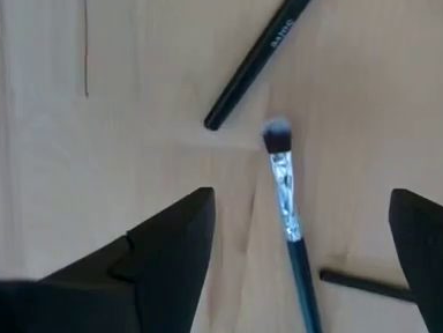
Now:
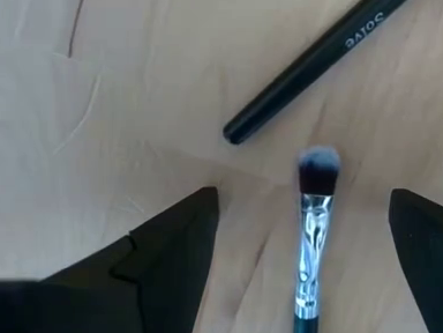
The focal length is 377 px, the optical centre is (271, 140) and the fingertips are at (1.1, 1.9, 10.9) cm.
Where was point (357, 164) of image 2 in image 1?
[304, 122]
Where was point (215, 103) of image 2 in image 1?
[193, 104]
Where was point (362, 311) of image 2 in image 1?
[335, 227]
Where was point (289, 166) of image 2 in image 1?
[256, 136]
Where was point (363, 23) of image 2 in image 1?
[280, 29]
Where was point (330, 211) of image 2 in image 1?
[292, 161]
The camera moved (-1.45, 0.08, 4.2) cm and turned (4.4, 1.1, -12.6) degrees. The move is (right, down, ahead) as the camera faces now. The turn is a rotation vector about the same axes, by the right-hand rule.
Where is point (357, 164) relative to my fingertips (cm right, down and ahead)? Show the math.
Match in image 1: (304, 122)
Lens distortion: small
Without the rotation = (304, 122) rotated by (-4.4, -1.1, 12.6) degrees = (297, 158)
Disparity in x = 297 - 357 = -60 px
Pixels from centre = 297 - 271 = 26 px
Depth = (focal length * move right - pixels from centre * move ahead) / disparity = (377 * (-1.45) - 26 * 4.2) / (-60) = (-546.65 - 109.2) / (-60) = -655.85 / (-60) = 10.9 cm
Right of the camera = (x - centre x) * depth / focal length = (357 - 271) * 10.9 / 377 = 2.5 cm
Down from the camera = (y - centre y) * depth / focal length = (164 - 140) * 10.9 / 377 = 0.7 cm
From the fingertips = (right, down, depth) - fingertips = (2.5, 0.7, 10.9) - (1.1, 1.9, 10.9) = (1.4, -1.2, 0.0) cm
If I closed now, would that point be between the fingertips? maybe
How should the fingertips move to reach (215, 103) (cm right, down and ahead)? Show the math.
Match in image 1: (193, 104)
Lens distortion: small
Without the rotation = (193, 104) rotated by (-4.4, -1.1, 12.6) degrees = (193, 116)
Disparity in x = 193 - 215 = -22 px
Pixels from centre = 193 - 271 = -78 px
Depth = (focal length * move right - pixels from centre * move ahead) / disparity = (377 * (-1.45) - (-78) * 4.2) / (-22) = (-546.65 - (-327.6)) / (-22) = -219.05 / (-22) = 10.0 cm
Right of the camera = (x - centre x) * depth / focal length = (215 - 271) * 10.0 / 377 = -1.5 cm
Down from the camera = (y - centre y) * depth / focal length = (103 - 140) * 10.0 / 377 = -1.0 cm
From the fingertips = (right, down, depth) - fingertips = (-1.5, -1.0, 10.0) - (1.1, 1.9, 10.9) = (-2.6, -2.9, -0.9) cm
If I closed now, would that point be between the fingertips? no
